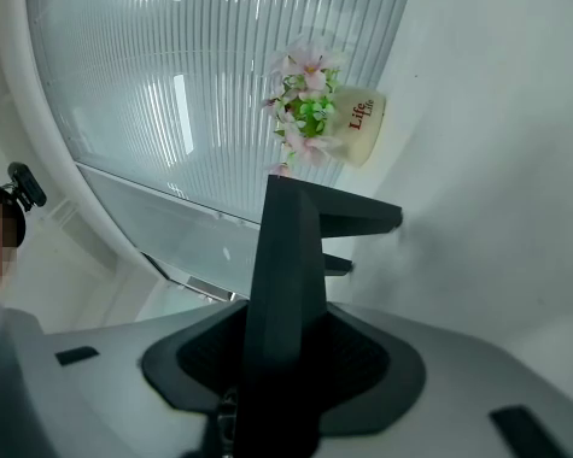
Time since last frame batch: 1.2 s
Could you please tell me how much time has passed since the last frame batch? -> 1.2 s
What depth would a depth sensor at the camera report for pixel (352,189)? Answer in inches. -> 12.2
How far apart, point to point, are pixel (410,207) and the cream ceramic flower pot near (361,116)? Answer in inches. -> 6.6
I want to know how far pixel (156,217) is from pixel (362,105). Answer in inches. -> 44.3
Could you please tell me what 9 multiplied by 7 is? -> 63
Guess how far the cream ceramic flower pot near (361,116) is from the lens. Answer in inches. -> 8.5
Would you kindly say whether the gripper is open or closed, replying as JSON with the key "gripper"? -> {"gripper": "open"}
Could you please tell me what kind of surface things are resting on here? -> A plain white surface
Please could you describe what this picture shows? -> A sideways view past a black gripper shows a cream pot of pink and white flowers with green leaves on a white surface, in front of a ribbed translucent panel.
